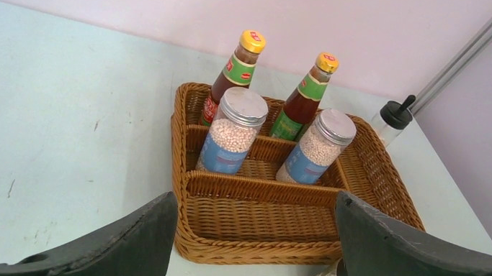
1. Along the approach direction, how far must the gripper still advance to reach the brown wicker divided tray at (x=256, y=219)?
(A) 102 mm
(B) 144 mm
B
